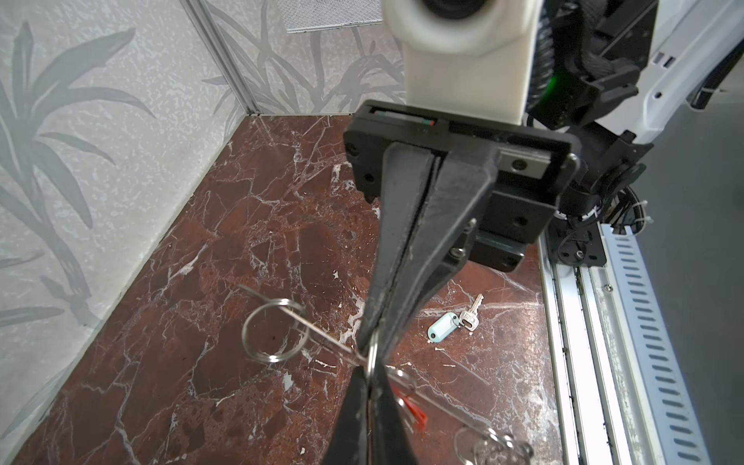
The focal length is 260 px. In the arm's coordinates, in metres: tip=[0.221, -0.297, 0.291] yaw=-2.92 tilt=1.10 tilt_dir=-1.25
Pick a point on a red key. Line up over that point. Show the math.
Red key: pixel (413, 411)
Where the gripper would land: (410, 417)
Error right in the image ≈ 0.004 m
Error up in the image ≈ 0.005 m
Image right, in the arm's axes = (cos(yaw), sin(yaw)) = (cos(-2.92), sin(-2.92)) = (-0.976, -0.220)
Image up, in the arm's axes = (-sin(yaw), cos(yaw)) = (0.220, -0.976)
Move = error right × image right + error up × image up = 0.004 × (-0.976, -0.220) + 0.005 × (0.220, -0.976) = (-0.003, -0.006) m
Target = tip + move = (0.221, -0.297) + (-0.003, -0.006) = (0.218, -0.303) m
Distance to move = √((-0.003)² + (-0.006)²) = 0.007 m
Lined up before the move (within 0.02 m)? 0.007 < 0.02, so yes
